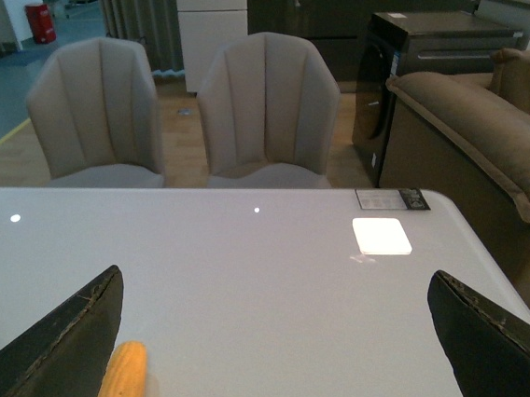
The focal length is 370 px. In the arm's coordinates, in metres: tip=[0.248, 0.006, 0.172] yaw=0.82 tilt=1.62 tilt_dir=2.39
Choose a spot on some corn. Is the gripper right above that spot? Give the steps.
Corn: pixel (124, 380)
Where the gripper would land: below the picture
Error right in the picture ≈ -0.148 m
Error up in the picture ≈ 0.186 m
Picture right, in the arm's axes = (cos(yaw), sin(yaw)) = (cos(0.82), sin(0.82)) = (0.682, 0.731)
Picture up, in the arm's axes = (-sin(yaw), cos(yaw)) = (-0.731, 0.682)
Move = error right × picture right + error up × picture up = -0.148 × (0.682, 0.731) + 0.186 × (-0.731, 0.682) = (-0.237, 0.019) m
Goal = tip + move = (0.248, 0.006) + (-0.237, 0.019) = (0.011, 0.025) m
Distance to move = √((-0.237)² + 0.019²) = 0.238 m
Lined up (within 0.02 m)? 0.238 ≥ 0.02, so no
